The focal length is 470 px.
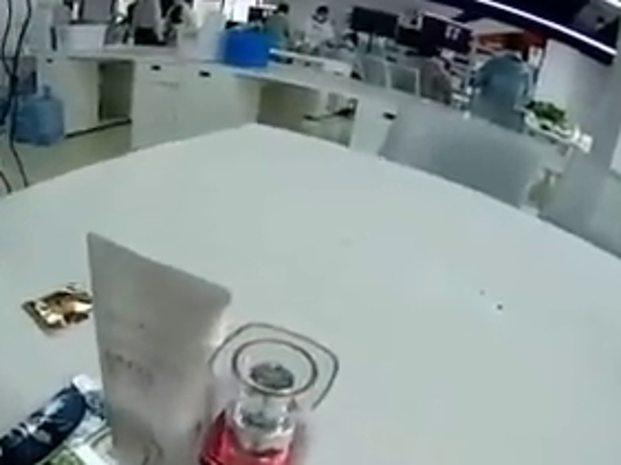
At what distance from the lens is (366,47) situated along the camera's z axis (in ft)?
16.35

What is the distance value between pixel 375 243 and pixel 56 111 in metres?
3.34

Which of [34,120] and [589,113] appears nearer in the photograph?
[34,120]

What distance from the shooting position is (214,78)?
2.70 meters

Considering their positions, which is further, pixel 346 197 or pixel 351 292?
pixel 346 197

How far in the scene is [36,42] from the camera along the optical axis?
315.9cm

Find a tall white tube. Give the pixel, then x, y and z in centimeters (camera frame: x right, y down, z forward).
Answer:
(148,353), at (-5.6, 4.1, 15.1)

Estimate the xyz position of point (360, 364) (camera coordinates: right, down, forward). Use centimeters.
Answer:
(4.6, 11.7, 40.7)

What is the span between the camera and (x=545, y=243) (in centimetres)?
87.4

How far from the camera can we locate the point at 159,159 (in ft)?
2.77

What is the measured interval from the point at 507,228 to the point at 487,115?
9.439ft

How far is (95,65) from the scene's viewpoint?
3.35 m

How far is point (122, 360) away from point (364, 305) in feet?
1.21

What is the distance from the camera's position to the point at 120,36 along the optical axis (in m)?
3.64

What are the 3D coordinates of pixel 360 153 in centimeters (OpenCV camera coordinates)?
(12.7, -20.2, 116.0)

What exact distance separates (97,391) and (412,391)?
0.27 meters

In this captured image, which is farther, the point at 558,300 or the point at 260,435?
the point at 558,300

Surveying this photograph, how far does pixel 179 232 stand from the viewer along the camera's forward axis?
579 millimetres
